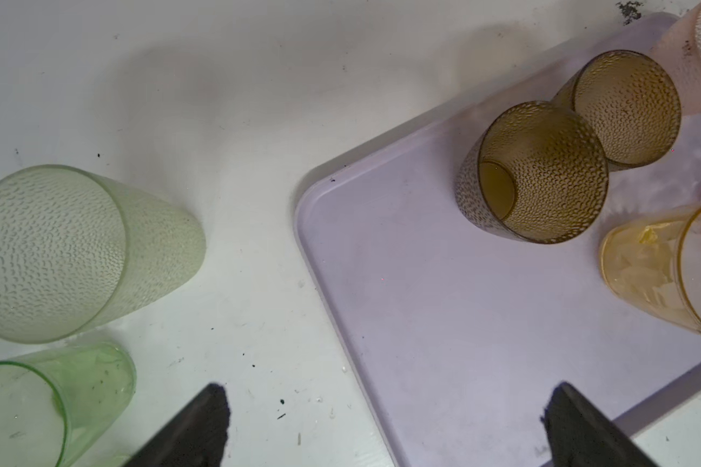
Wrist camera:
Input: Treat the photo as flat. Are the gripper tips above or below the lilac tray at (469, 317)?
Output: below
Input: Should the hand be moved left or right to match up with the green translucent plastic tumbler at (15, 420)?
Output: left
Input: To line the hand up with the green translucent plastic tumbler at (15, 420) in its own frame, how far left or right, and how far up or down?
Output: 0.241 m left, then 0.145 m down
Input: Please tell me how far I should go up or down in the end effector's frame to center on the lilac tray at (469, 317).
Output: 0.124 m down
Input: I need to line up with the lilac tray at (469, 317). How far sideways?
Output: 0.069 m right
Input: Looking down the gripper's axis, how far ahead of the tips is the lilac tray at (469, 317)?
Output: 0.155 m
